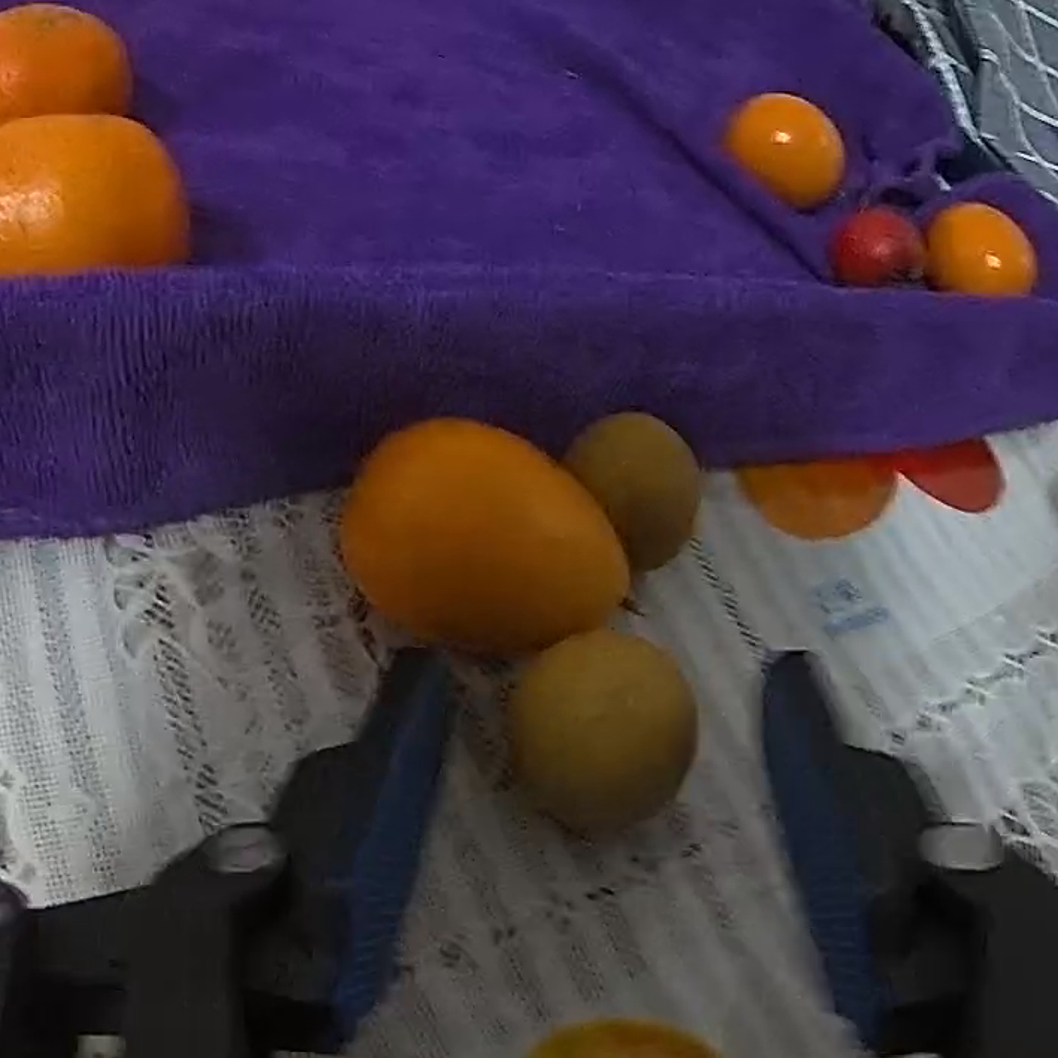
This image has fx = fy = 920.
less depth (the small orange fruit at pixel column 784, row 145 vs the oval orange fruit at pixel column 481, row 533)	oval orange fruit
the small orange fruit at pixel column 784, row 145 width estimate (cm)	3.4
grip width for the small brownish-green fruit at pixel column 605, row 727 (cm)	2.6
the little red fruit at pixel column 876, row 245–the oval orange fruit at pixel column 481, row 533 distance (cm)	13.9
